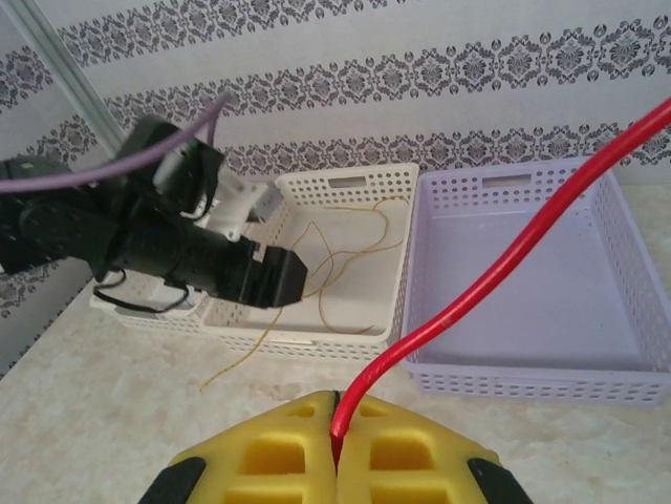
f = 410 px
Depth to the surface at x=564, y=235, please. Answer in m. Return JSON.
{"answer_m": 0.580}
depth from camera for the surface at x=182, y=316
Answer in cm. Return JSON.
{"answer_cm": 55.4}
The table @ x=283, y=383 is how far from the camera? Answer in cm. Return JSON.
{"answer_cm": 53.4}
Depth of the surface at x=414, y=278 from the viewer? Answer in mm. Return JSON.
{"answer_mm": 516}
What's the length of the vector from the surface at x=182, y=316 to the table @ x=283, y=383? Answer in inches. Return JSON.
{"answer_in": 6.4}
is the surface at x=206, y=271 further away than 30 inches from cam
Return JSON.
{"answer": false}
